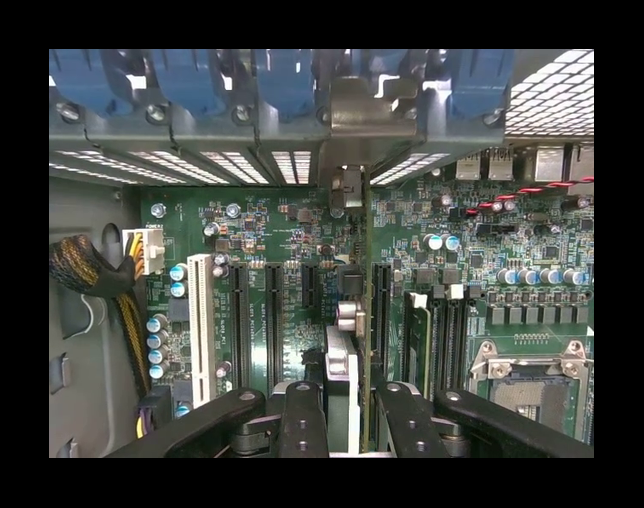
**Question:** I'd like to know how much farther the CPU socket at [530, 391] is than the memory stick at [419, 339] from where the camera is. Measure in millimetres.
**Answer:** 27

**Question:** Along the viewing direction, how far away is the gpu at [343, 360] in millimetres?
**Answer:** 127

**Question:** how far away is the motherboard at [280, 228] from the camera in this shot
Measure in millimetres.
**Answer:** 190

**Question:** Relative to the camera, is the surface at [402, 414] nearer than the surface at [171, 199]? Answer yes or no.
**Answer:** Yes

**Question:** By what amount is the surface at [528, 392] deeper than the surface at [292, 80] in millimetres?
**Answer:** 136

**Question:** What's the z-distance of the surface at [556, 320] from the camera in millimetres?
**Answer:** 196

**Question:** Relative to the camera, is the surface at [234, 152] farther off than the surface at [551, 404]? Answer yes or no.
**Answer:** No

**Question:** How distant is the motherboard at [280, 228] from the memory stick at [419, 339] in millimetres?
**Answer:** 97

